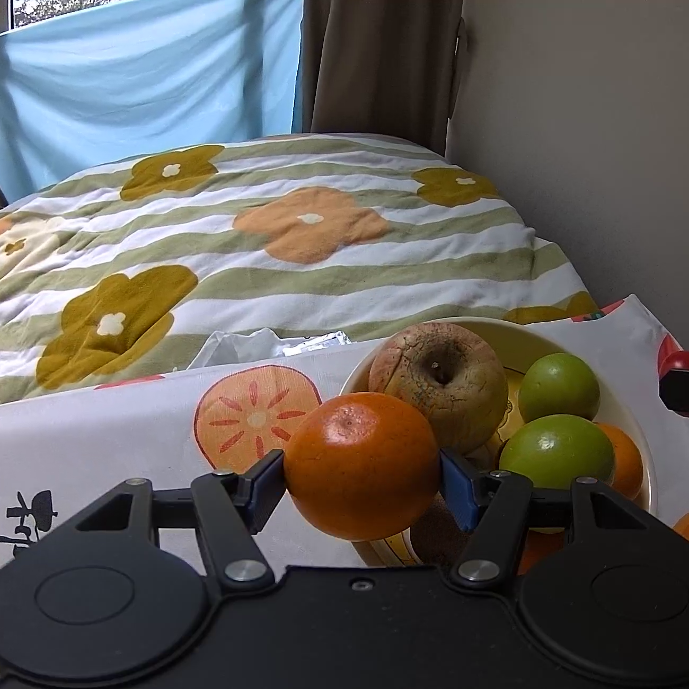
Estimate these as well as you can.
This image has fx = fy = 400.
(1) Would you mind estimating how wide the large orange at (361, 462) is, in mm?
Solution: Approx. 53 millimeters
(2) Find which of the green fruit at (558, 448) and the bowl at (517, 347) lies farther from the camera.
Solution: The bowl
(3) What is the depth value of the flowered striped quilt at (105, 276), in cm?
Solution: Approx. 60.0 centimeters
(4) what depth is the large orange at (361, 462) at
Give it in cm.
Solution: Approx. 12.4 centimeters
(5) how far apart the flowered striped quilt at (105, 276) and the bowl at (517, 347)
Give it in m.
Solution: Approx. 0.687 meters
